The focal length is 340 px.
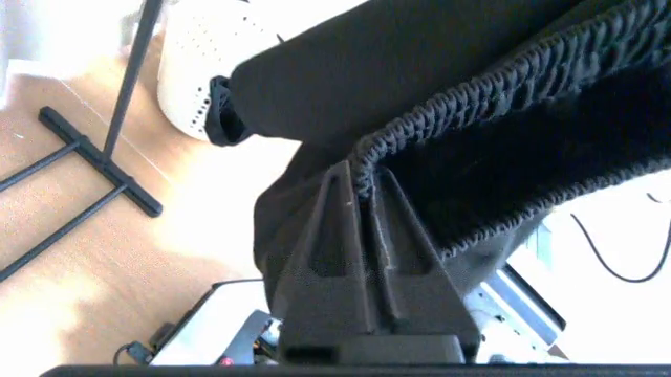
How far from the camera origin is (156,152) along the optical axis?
1092 mm

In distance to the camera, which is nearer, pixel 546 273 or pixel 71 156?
pixel 546 273

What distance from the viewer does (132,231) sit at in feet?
3.11

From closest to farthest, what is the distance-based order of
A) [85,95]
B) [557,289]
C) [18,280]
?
[557,289], [18,280], [85,95]

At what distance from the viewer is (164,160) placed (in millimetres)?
1094

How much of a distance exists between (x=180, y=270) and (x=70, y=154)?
1.426ft

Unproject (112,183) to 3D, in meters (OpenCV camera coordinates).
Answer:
(-0.618, -0.012, 0.963)

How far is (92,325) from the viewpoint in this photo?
80.3 cm

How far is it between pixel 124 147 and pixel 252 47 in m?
0.52

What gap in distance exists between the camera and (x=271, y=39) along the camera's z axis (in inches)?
46.17

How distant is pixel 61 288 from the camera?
0.80 meters

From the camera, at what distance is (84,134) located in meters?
0.97

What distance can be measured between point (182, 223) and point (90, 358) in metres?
0.40

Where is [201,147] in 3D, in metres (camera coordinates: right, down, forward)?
(-0.452, -0.144, 1.194)

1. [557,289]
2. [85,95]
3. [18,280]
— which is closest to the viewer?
[557,289]

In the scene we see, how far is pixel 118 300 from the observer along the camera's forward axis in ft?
2.82

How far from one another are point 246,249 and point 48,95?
711 mm

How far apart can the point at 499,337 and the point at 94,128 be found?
112.2 centimetres

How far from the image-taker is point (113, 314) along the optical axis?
0.84 meters

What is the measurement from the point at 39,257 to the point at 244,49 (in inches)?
32.73

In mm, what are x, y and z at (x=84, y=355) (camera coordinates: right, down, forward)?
(-557, 379, 767)

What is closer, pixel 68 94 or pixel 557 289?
pixel 557 289
